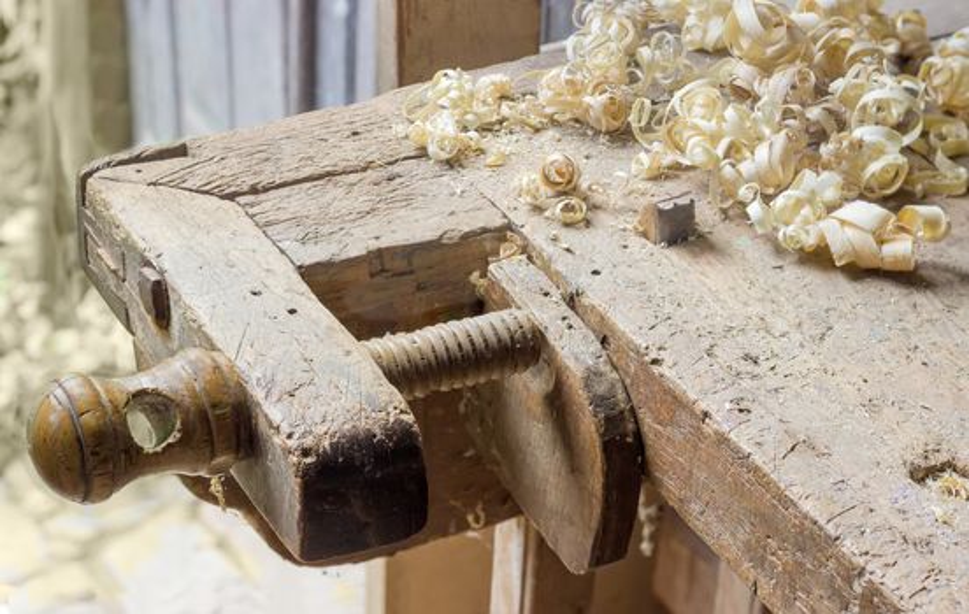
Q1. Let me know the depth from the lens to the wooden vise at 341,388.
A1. 1.56 m.

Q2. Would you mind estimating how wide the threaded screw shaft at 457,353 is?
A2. 0.05 m.

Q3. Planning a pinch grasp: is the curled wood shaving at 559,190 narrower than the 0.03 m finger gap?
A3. No.

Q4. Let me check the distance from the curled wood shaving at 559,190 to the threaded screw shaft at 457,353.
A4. 0.20 m.

